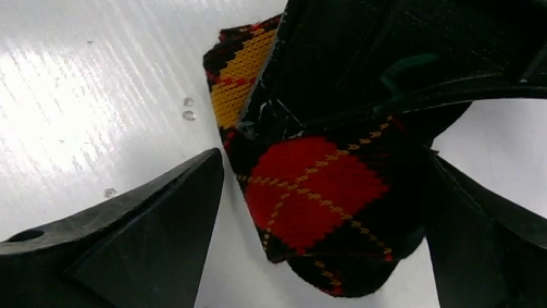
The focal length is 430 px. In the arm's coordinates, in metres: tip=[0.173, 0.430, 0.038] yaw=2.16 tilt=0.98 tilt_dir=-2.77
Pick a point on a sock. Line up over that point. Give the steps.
Sock: at (325, 202)
Going straight down, the gripper lands at: (318, 161)
Offset right in the picture ~ -0.004 m
Offset up in the picture ~ -0.011 m
Picture right, in the arm's axes = (cos(yaw), sin(yaw)) = (cos(2.16), sin(2.16)) = (-0.556, 0.831)
Picture up, in the arm's axes = (-sin(yaw), cos(yaw)) = (-0.831, -0.556)
Move = offset right * picture right + offset up * picture up = -0.004 * (-0.556, 0.831) + (-0.011) * (-0.831, -0.556) = (0.011, 0.003) m
New position = tip + move = (0.173, 0.430) + (0.011, 0.003) = (0.184, 0.433) m
Length of the move = sqrt(0.011**2 + 0.003**2) = 0.011 m
Already lined up (within 0.02 m)? 0.011 < 0.02, so yes
